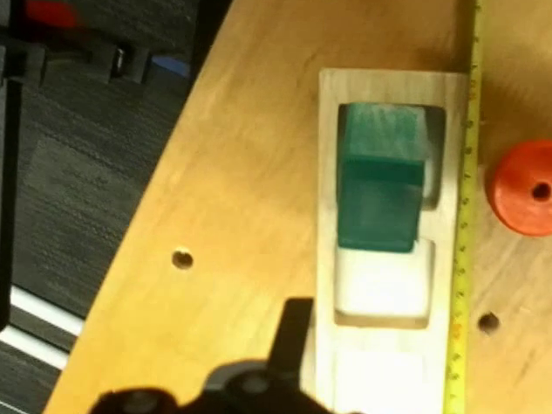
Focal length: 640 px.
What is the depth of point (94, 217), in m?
1.219
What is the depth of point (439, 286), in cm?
26.7
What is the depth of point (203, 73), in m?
0.246
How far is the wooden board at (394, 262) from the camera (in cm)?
26.3
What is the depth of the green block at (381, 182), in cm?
22.4
